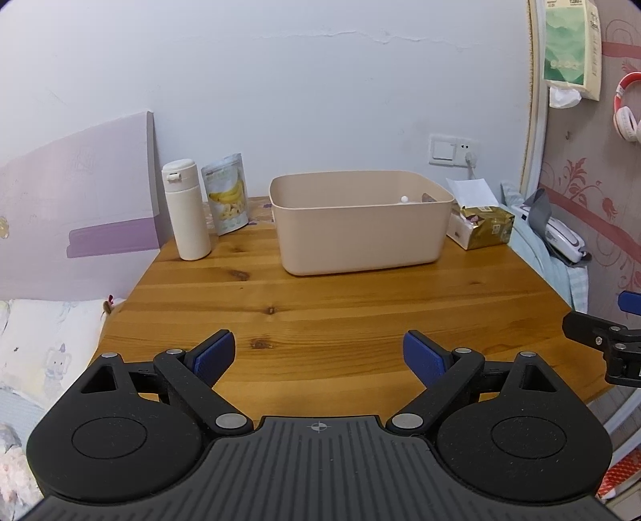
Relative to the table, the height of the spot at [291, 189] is 0.091 metres.
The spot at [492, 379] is 0.181 metres above the table.
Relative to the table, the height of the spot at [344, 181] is 0.098 metres.
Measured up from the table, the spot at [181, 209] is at 0.104 metres.
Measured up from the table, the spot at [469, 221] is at 0.056 metres.
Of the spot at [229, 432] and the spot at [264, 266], the spot at [229, 432] is higher.
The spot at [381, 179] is 0.101 metres above the table.
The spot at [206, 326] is 0.000 metres above the table.
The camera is 0.260 metres above the table.
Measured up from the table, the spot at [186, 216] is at 0.088 metres.
